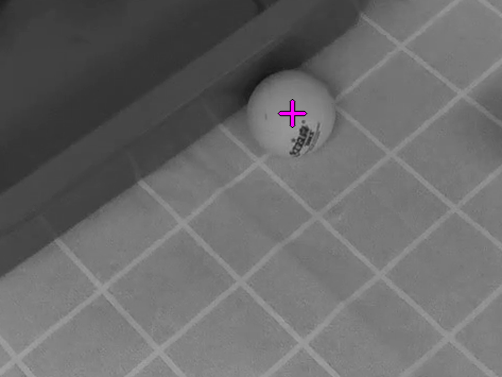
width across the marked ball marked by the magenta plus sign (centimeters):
4.0
